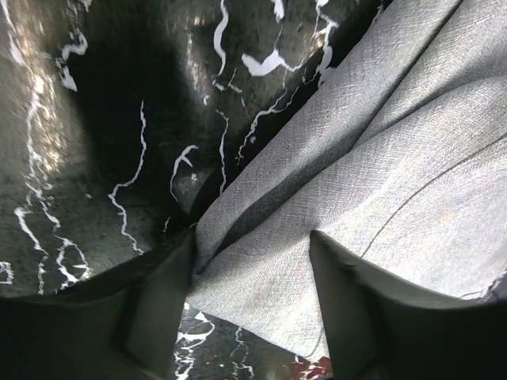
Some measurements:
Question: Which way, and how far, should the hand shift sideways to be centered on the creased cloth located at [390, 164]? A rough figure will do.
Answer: Maybe 0.06 m right.

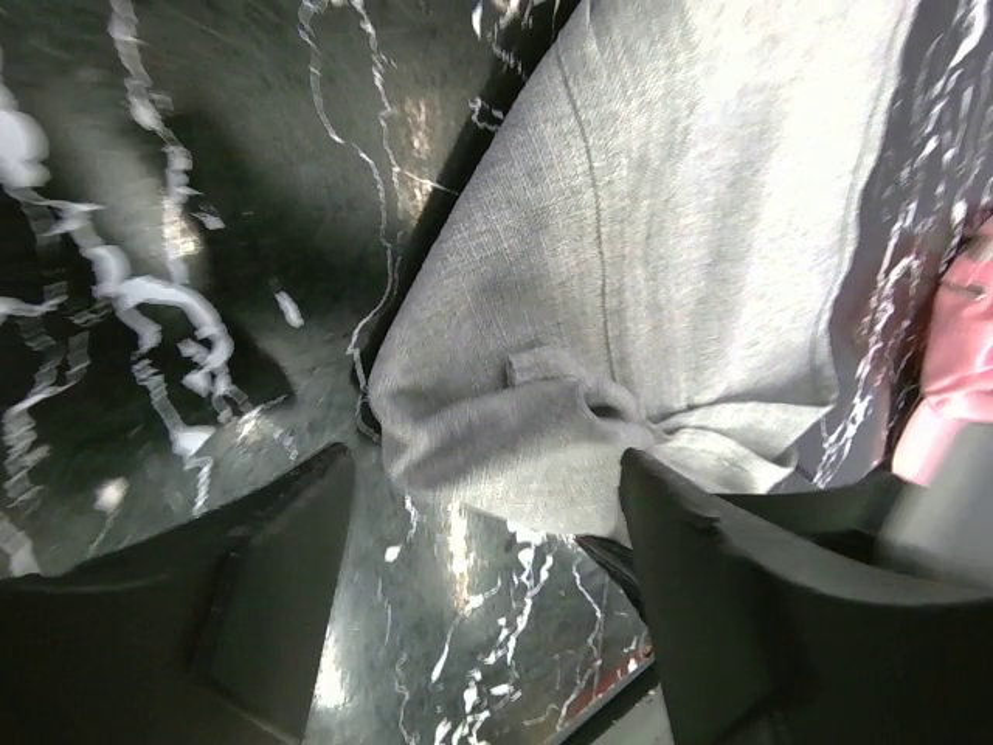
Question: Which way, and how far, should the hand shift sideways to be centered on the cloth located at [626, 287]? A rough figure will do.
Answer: Maybe 0.05 m right.

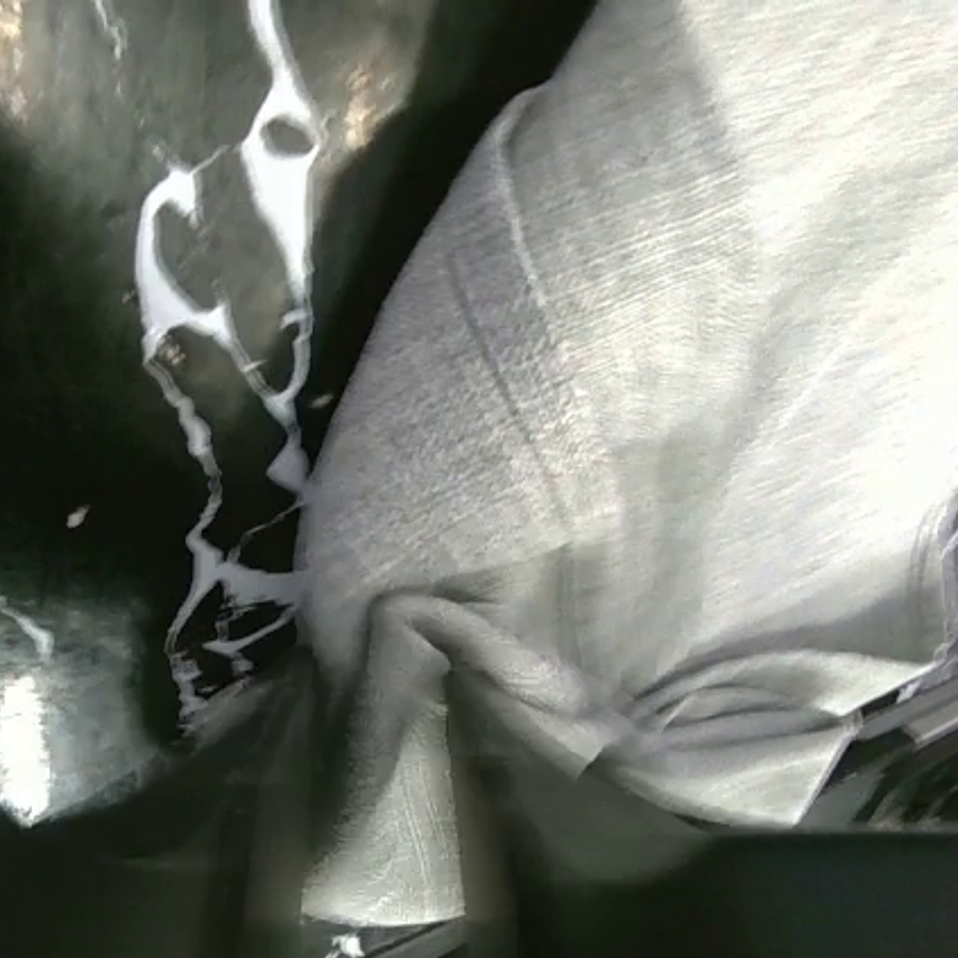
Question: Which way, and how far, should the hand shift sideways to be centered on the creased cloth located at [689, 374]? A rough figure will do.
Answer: Maybe 0.05 m right.

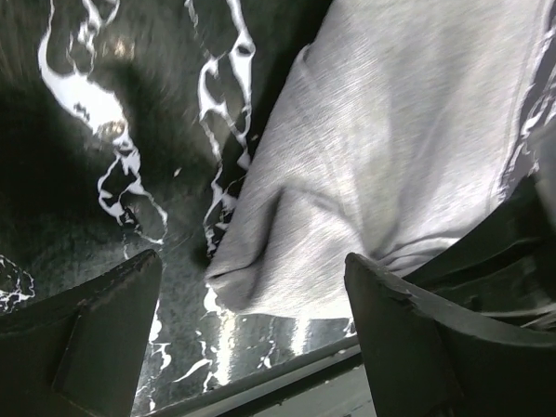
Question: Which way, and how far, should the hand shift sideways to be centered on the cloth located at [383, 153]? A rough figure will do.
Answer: Maybe 0.08 m right.

